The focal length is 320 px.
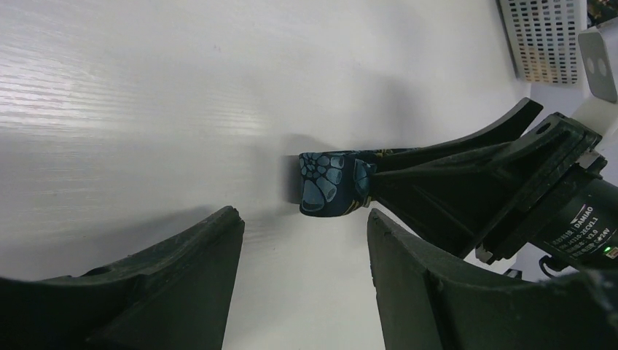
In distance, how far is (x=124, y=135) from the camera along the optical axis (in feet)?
0.44

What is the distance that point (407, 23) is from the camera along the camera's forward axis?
29.4 centimetres

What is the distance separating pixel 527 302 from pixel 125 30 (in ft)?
0.52

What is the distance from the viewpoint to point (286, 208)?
203 mm

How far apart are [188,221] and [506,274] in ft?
2.44

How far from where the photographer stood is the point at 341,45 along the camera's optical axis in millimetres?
228

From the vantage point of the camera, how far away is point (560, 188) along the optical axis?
17.0 centimetres

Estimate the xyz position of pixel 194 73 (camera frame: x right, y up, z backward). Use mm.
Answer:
(-58, 51, -152)

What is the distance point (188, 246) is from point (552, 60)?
2.103ft

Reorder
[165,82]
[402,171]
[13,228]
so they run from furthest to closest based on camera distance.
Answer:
[402,171]
[165,82]
[13,228]

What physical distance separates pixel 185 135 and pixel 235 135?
0.03 meters

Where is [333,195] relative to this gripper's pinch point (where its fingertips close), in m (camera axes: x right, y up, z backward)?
(0.017, 0.007, -0.042)

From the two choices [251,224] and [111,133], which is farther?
[251,224]

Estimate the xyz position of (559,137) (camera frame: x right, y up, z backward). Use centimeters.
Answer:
(12.7, 2.1, -16.1)

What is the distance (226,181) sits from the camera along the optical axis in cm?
17.0

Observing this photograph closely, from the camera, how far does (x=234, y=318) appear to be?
180mm

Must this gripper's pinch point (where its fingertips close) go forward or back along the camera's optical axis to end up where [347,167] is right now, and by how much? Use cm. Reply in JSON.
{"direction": "forward", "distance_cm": 4.7}

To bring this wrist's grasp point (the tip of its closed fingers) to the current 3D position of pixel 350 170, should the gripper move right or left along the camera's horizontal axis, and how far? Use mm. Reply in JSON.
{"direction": "right", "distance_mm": 28}

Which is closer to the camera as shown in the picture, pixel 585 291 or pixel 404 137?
pixel 585 291

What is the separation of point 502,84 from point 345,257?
0.47m

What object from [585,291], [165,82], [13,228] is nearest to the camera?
[585,291]

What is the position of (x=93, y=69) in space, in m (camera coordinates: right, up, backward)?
(-0.087, 0.043, -0.124)

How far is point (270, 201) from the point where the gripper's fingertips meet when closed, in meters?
0.05

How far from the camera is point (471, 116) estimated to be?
0.43 m

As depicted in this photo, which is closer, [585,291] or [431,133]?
[585,291]

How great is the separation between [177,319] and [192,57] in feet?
0.39

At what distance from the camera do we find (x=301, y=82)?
203 mm
